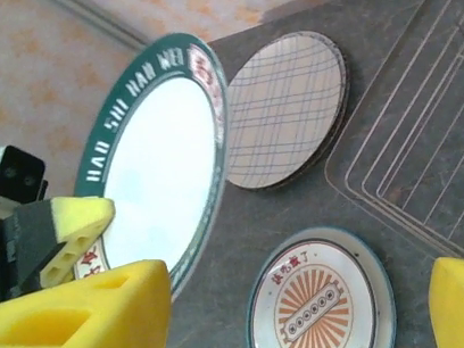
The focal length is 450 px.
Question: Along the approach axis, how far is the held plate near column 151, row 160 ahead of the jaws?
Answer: around 18.2 cm

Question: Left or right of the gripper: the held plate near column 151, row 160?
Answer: left

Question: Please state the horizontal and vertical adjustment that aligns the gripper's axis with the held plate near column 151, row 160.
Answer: left: 9.7 cm / down: 8.5 cm

